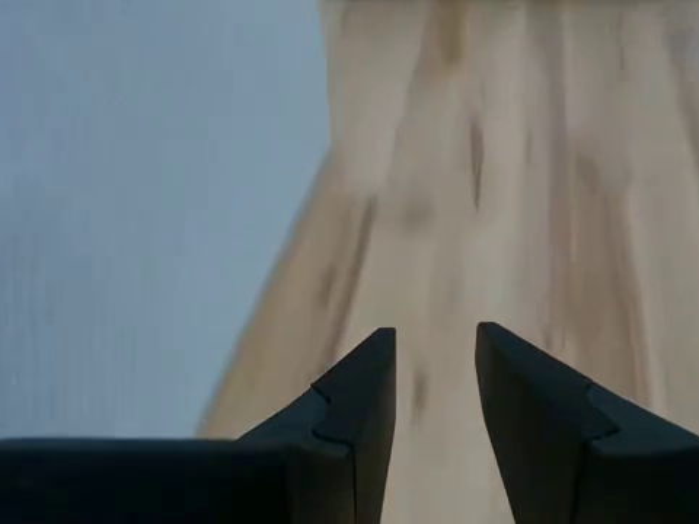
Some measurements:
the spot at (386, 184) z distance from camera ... 36.1 centimeters.
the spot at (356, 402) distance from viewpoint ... 6.8 centimeters.
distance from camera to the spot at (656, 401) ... 23.7 centimeters.
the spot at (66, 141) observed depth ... 18.2 centimeters.
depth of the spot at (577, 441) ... 5.7 centimeters.
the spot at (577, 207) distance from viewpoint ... 31.9 centimeters.
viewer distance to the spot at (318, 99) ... 37.9 centimeters.
